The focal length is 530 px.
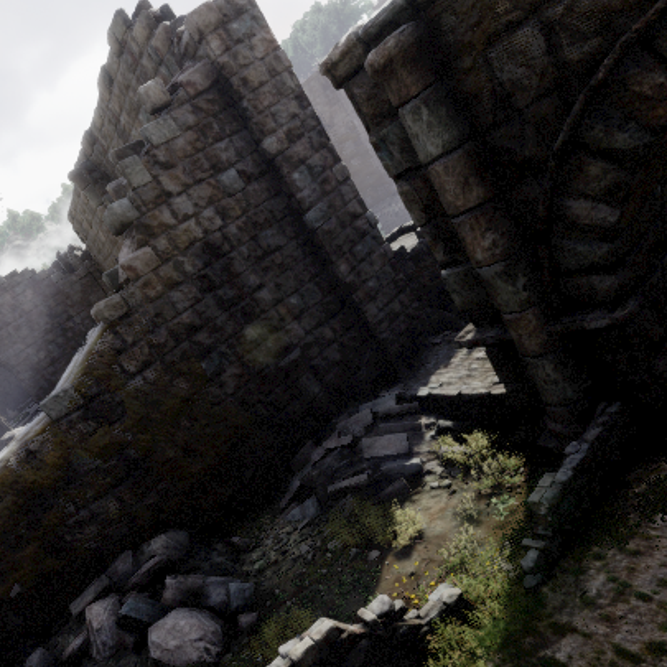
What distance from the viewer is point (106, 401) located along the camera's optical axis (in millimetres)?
8326

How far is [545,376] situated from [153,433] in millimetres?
6104

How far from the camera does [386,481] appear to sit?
7946mm

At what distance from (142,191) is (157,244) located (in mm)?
865

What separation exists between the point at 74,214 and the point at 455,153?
20858 millimetres

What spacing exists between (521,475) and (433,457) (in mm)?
1515

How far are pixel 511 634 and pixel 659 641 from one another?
1.09m

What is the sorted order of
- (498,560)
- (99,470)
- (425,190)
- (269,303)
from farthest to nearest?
1. (269,303)
2. (99,470)
3. (425,190)
4. (498,560)

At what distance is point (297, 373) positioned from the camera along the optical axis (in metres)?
10.00

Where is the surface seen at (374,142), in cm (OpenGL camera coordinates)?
(48, 223, -654)

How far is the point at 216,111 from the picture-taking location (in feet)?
31.6

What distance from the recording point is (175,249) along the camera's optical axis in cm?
913

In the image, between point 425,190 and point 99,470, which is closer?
point 425,190

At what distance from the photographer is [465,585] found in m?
5.45

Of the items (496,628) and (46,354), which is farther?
(46,354)

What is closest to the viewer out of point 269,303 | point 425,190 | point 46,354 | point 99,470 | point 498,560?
point 498,560

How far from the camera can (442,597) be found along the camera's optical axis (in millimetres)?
4841

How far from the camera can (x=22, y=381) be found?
24613 millimetres

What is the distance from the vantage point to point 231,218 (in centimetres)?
966

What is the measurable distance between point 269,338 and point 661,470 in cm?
653

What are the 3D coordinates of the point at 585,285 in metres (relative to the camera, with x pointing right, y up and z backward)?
(2.67, 0.48, -5.75)

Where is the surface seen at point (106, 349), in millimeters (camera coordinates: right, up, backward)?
(-3672, -289, -8422)

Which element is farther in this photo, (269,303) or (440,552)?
(269,303)
